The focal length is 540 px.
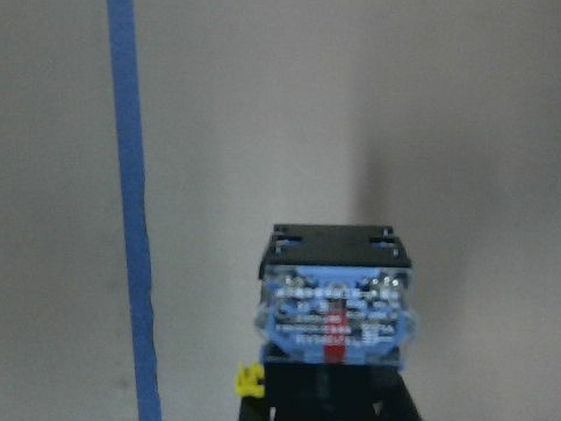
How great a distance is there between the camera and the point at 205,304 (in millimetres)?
212

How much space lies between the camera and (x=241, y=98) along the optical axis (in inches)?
7.82

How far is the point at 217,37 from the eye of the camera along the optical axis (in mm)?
197

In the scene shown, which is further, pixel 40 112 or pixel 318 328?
pixel 40 112

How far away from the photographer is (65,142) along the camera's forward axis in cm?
20.9

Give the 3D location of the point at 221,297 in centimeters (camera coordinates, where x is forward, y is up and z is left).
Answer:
(21.1, -3.4, 2.3)

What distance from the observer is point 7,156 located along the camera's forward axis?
0.699 ft

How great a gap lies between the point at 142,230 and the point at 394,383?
0.116 m

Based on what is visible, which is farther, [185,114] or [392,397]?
[185,114]

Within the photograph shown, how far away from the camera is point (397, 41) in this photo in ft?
0.620

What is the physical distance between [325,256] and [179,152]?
10.0 centimetres

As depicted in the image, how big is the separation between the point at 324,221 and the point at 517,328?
0.267 feet

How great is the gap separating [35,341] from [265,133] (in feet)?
0.424

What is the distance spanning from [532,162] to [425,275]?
5.5 cm

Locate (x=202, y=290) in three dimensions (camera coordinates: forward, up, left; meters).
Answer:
(0.211, -0.031, 0.031)

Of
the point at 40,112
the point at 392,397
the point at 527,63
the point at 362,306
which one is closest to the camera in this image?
the point at 362,306

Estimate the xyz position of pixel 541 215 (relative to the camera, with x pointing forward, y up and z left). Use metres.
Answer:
(0.192, -0.002, -0.093)

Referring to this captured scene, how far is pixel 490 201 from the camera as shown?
0.193 m

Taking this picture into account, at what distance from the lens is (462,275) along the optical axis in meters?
0.198

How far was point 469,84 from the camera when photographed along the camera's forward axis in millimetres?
188

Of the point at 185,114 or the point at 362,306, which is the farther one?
the point at 185,114

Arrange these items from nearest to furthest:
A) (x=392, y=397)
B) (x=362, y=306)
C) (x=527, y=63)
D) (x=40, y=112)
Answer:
(x=362, y=306), (x=392, y=397), (x=527, y=63), (x=40, y=112)

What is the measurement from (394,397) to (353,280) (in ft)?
0.134
